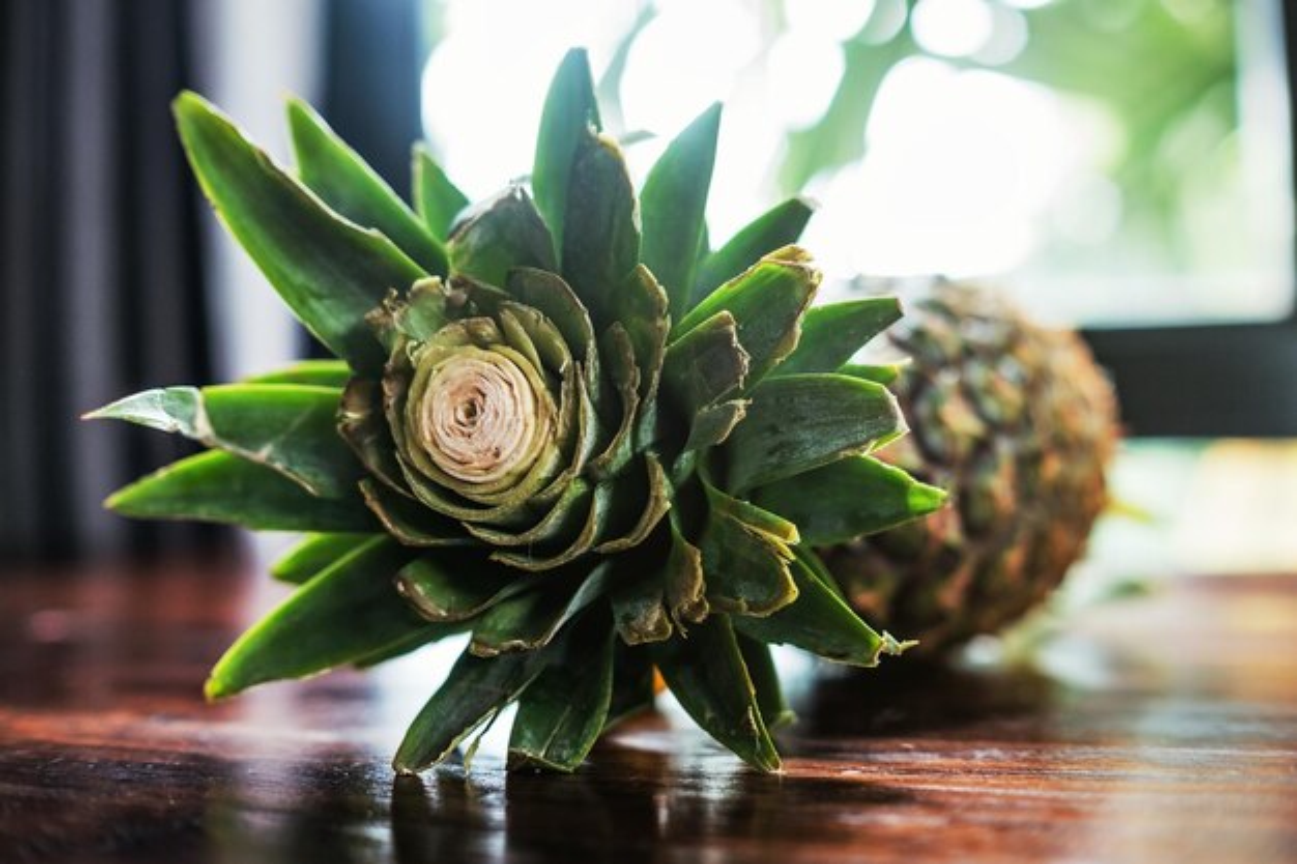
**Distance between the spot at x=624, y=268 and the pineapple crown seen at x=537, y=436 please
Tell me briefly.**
Around 43 millimetres.

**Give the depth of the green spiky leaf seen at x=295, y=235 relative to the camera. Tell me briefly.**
I'd estimate 471 millimetres.

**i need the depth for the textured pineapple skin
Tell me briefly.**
580 millimetres.

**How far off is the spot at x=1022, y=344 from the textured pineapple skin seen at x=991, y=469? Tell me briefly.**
Roughly 55 millimetres.

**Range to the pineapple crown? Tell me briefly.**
Depth: 442 millimetres.

